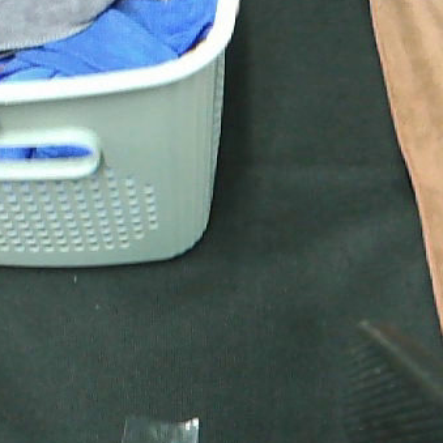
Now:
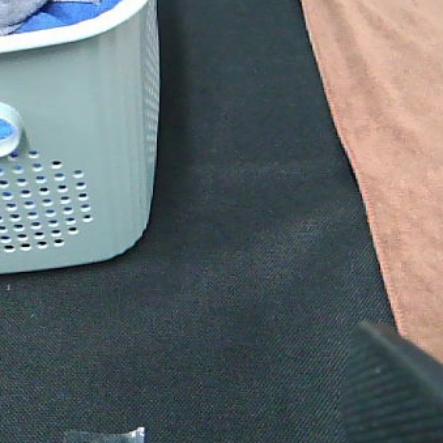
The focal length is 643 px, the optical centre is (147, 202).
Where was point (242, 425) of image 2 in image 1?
[289, 425]
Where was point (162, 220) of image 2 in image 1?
[221, 220]
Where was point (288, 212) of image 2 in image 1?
[343, 219]
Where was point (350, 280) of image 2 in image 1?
[401, 292]
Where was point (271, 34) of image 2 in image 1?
[336, 31]
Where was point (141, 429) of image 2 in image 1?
[196, 420]
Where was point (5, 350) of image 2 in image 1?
[73, 339]
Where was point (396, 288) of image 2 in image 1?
out of view
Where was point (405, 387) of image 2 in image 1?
on the gripper
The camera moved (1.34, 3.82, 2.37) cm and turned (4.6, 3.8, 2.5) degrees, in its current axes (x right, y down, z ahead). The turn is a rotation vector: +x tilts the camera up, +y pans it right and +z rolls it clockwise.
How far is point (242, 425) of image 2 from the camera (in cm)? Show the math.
Match in image 1: (289, 425)
Lens distortion: small
Without the rotation = (289, 425) rotated by (-4.6, -3.8, -2.5) degrees = (259, 476)
Parallax in y = 476 - 425 = 51 px
Pixels from centre = 476 - 202 = 274 px
Depth = (focal length * move down - pixels from centre * move ahead) / parallax = (643 * 3.82 - 274 * 2.37) / 51 = (2456.26 - 649.38) / 51 = 1806.88 / 51 = 35.4 cm
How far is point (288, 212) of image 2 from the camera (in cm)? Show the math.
Match in image 1: (343, 219)
Lens distortion: small
Without the rotation = (343, 219) rotated by (-4.6, -3.8, -2.5) degrees = (300, 263)
Parallax in y = 263 - 212 = 51 px
Pixels from centre = 263 - 202 = 61 px
Depth = (focal length * move down - pixels from centre * move ahead) / parallax = (643 * 3.82 - 61 * 2.37) / 51 = (2456.26 - 144.57) / 51 = 2311.69 / 51 = 45.3 cm
